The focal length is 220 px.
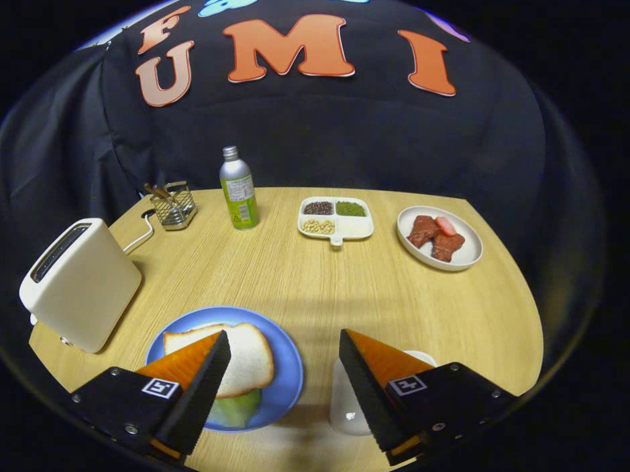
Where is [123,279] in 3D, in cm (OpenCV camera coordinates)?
(-31.9, 8.1, 25.8)

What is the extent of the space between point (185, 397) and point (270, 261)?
335mm

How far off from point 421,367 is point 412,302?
250 mm

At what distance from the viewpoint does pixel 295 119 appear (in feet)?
1.843

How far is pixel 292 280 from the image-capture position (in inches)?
13.79

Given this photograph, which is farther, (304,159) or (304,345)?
(304,159)

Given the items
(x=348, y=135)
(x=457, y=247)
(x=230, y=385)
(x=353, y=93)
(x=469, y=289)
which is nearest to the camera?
(x=230, y=385)

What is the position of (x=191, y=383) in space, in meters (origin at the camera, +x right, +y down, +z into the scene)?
(-0.053, 0.077, 0.065)

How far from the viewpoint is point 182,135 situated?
63.1cm

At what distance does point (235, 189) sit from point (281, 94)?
38.8 cm

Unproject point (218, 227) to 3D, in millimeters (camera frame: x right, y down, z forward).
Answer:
(-224, -25, 480)

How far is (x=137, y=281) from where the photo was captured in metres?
0.295

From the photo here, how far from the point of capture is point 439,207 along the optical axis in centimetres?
58.0

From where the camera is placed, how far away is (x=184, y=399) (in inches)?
2.05

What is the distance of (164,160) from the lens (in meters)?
0.731

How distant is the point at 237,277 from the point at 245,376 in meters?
0.202

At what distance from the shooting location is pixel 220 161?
694 mm

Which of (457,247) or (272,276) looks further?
(457,247)

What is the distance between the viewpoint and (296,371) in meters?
0.203

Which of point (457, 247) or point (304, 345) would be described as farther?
point (457, 247)

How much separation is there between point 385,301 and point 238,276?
24.7 centimetres

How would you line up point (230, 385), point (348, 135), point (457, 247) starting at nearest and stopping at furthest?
point (230, 385), point (457, 247), point (348, 135)

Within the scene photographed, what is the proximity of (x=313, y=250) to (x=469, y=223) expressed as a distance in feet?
1.538
